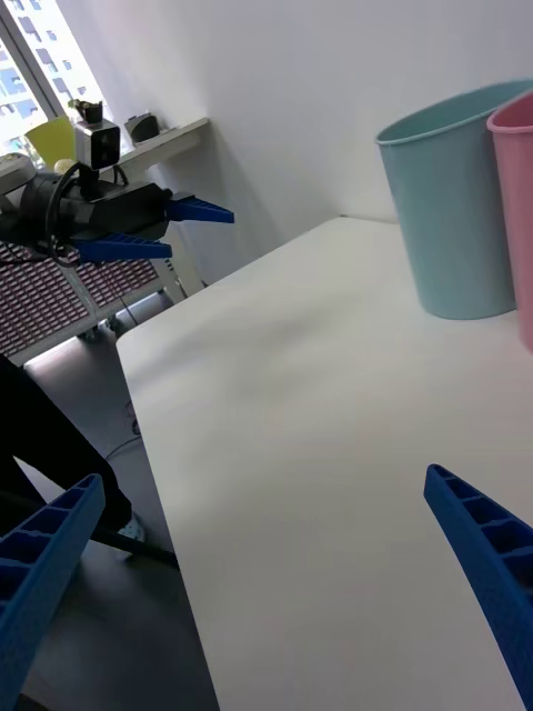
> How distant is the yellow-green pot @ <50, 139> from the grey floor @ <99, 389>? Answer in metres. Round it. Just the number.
1.32
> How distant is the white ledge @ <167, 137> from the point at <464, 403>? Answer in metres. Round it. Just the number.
1.43
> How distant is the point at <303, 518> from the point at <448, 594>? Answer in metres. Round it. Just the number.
0.13
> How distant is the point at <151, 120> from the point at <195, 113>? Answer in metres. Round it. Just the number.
0.52
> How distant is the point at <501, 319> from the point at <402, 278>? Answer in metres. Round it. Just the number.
0.20
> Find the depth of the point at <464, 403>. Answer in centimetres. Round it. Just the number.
42
